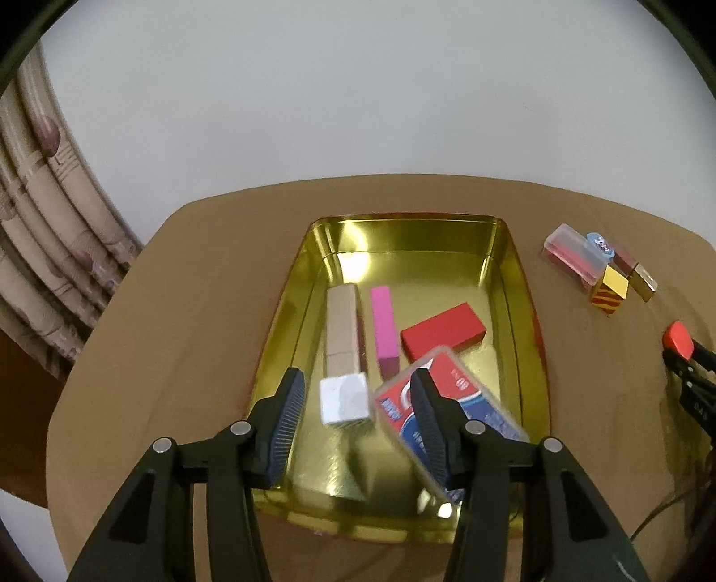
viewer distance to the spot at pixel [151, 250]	38.1 centimetres.
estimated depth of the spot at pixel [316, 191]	36.8 centimetres.
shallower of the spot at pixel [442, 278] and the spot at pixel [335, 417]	The spot at pixel [335, 417].
